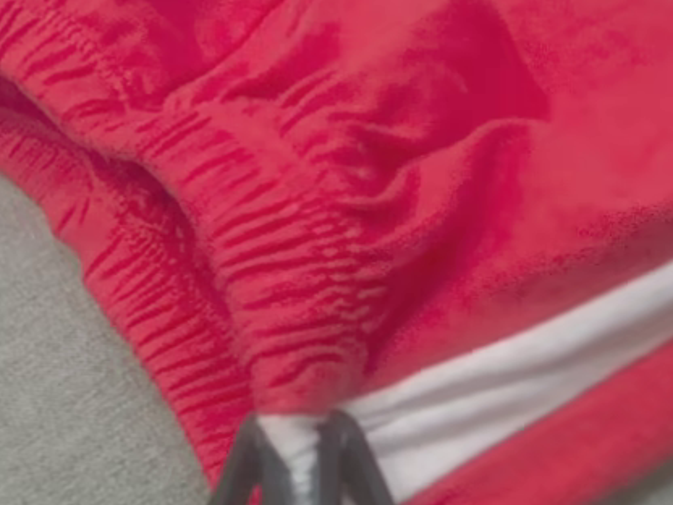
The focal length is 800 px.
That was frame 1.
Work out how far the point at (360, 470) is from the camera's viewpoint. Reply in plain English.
That's 0.089 meters.
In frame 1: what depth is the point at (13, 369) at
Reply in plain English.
Roughly 0.154 meters from the viewpoint.
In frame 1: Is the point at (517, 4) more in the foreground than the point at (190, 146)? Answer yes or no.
no
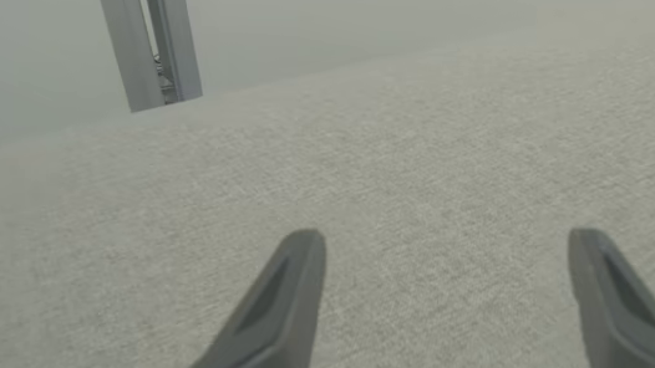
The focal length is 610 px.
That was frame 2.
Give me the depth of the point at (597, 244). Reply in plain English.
0.092 meters.
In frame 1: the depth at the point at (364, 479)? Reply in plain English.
Around 0.087 meters.
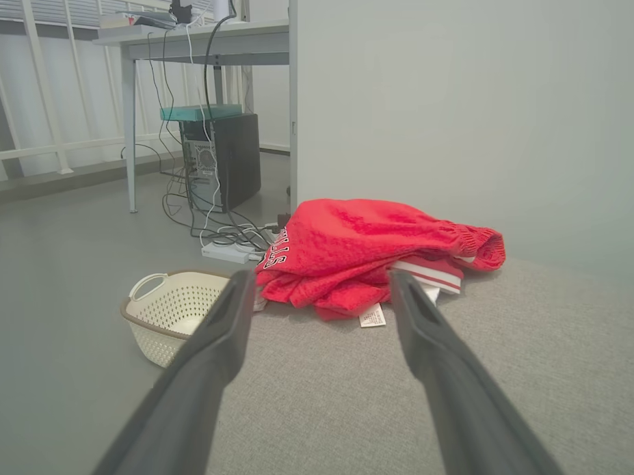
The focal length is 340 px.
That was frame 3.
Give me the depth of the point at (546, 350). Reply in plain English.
0.293 meters or so.
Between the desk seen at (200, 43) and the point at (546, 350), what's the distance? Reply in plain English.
It's about 1.105 meters.
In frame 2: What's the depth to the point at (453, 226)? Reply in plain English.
It's 0.198 meters away.
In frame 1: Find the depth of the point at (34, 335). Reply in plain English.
Maybe 0.158 meters.
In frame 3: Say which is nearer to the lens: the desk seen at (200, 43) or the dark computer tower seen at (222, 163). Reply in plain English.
The desk is closer to the camera.
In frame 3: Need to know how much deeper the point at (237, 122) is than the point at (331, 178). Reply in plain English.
By about 0.578 meters.
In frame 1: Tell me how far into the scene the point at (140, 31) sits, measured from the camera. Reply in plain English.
Roughly 0.155 meters.
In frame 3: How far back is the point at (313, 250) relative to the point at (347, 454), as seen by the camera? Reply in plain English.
Approximately 0.118 meters.
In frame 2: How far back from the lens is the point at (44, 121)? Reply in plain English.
0.568 meters.
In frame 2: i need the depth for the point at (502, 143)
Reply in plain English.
About 0.250 meters.
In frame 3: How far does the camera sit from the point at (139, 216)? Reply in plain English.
It's 1.515 meters away.
